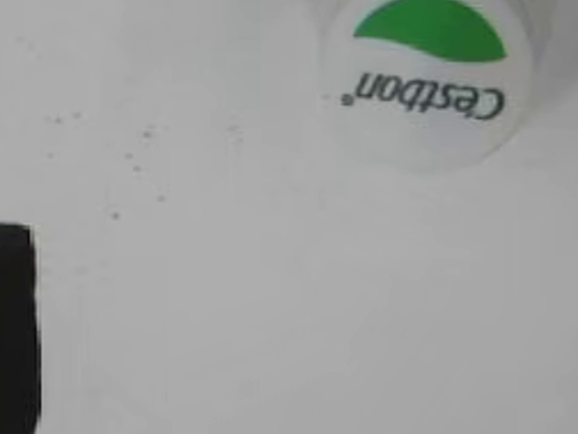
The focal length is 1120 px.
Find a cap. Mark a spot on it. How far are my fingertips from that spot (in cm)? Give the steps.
Where the fingertips would meet: at (329, 303), depth ≈ 12.1 cm
Cap: at (427, 51), depth ≈ 15.8 cm
Forward = object depth - fingertip depth = 15.8 - 12.1 = 3.7 cm
Right of the fingertips ≈ 1.3 cm
Down from the fingertips ≈ -2.8 cm
Total distance = √(forward² + right² + down²) = √(3.7² + 1.3² + (-2.8)²) = 4.8 cm
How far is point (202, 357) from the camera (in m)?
0.189
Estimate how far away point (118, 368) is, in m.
0.192
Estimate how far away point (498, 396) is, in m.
0.184
